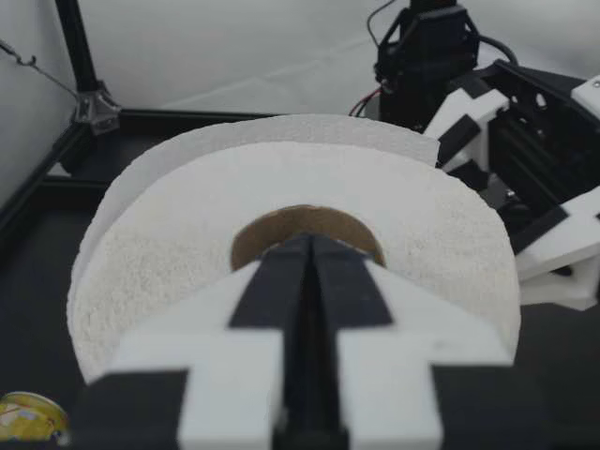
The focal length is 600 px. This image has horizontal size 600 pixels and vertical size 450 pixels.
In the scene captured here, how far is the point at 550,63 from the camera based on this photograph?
672mm

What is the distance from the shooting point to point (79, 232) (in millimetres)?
545

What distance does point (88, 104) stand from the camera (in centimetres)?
65.1

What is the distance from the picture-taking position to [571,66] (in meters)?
0.670

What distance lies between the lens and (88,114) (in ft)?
2.126

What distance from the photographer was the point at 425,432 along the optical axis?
2.17 inches

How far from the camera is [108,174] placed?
613mm

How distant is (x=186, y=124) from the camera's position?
682mm
